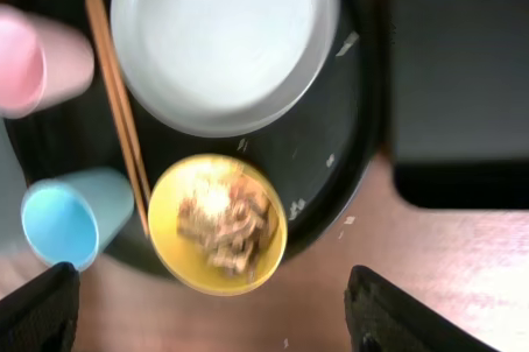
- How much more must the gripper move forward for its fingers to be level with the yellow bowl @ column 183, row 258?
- roughly 208 millimetres
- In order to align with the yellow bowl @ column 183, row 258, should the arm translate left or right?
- left
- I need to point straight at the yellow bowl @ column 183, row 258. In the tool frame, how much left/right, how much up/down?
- 27 millimetres left, 174 millimetres down
